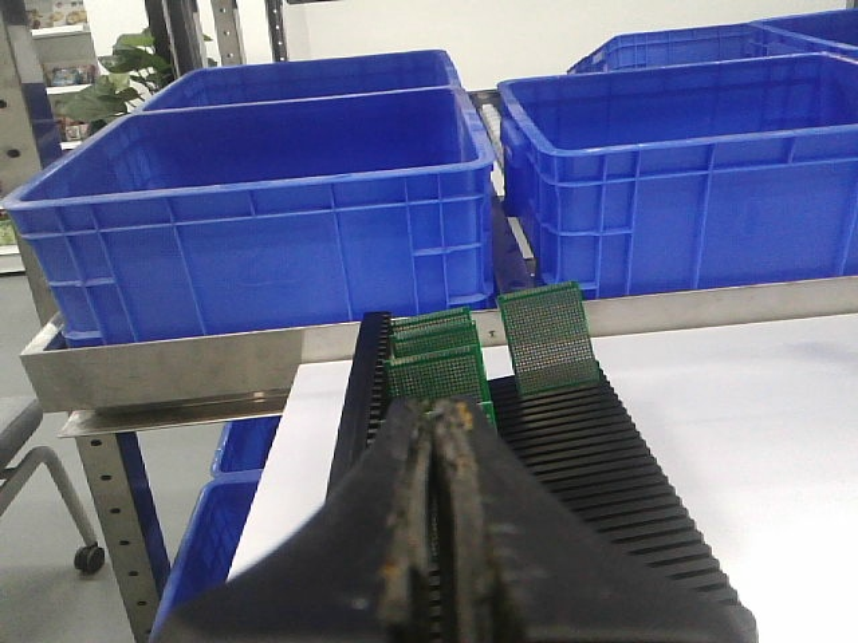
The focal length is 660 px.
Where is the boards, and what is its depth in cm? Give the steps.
Location: (547, 338)
Opposite edges: (537, 288), (561, 387)
Size in the image = √((561 - 537)² + (387 - 288)²) = 102 px
True size ≈ 7.4 cm
Depth = focal length · true size / size in the image = 660 · 7.4 / 102 = 47.9 cm
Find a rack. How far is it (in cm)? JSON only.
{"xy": [632, 469], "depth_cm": 37.8}
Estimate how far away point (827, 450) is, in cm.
43.5
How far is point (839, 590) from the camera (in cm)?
32.8
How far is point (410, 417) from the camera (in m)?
0.12
